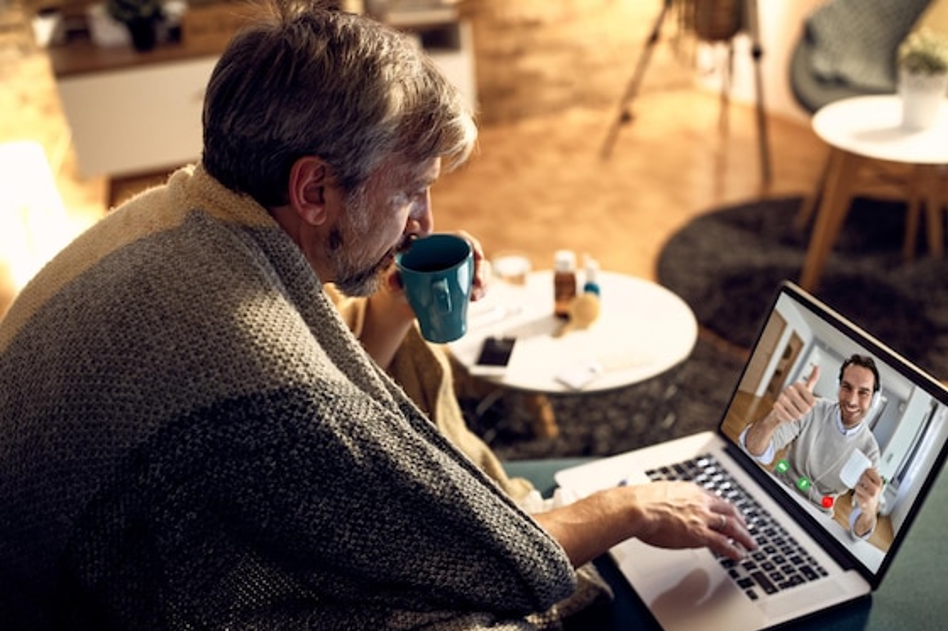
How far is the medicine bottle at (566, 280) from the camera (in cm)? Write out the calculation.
Endpoints: (565, 249), (565, 319)
True size: about 14.9 cm
Apparent size = 319 - 249 = 70 px
Focal length: about 890 px
Depth = focal length * true size / apparent size = 890 * 14.9 / 70 = 189.4 cm
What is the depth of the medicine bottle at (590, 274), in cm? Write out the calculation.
Endpoints: (591, 257), (591, 294)
True size: about 7.8 cm
Apparent size = 294 - 257 = 37 px
Depth = focal length * true size / apparent size = 890 * 7.8 / 37 = 187.6 cm
